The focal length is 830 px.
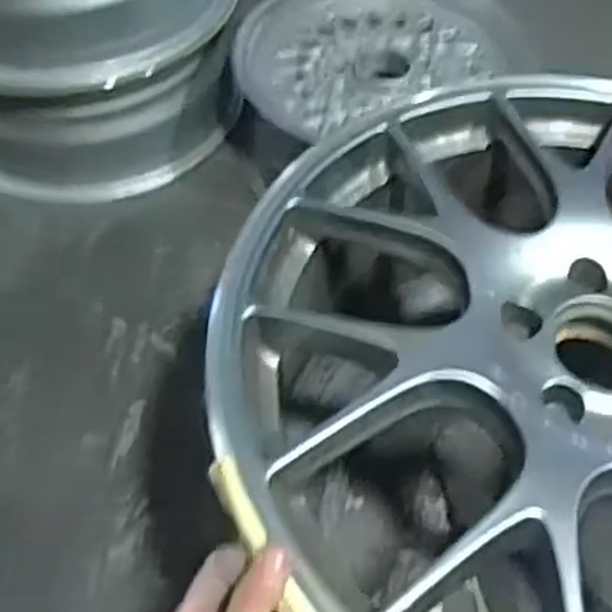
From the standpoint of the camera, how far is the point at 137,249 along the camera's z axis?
1.121 m

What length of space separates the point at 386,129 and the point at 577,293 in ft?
0.661

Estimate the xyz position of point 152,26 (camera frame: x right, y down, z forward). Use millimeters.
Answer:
(-204, -372, 1071)

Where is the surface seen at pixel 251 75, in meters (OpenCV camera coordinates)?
(-0.070, -0.296, 1.034)

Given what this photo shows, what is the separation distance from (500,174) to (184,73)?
54.8cm

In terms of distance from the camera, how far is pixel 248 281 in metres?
0.578

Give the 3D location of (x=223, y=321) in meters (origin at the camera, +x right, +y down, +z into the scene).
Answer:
(-0.051, 0.006, 0.548)

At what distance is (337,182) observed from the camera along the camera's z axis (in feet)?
2.146

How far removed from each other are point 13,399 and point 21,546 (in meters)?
0.174

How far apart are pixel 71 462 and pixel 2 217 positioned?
1.418ft

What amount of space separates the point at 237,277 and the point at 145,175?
2.062 ft

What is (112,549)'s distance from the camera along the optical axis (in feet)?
2.882

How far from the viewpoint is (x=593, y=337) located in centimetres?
61.5

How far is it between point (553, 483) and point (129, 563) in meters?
0.524

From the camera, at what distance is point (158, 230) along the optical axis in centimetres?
113.5

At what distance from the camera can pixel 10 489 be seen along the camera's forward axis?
0.906m

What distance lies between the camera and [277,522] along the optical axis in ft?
1.544

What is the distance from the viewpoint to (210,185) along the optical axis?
1153 millimetres
